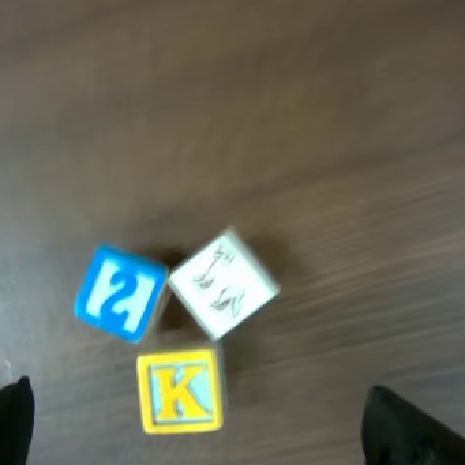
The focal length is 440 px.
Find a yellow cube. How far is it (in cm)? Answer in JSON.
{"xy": [179, 374], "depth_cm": 16.2}
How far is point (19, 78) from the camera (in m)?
0.215
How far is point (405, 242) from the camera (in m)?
0.187
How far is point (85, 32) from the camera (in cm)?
21.3
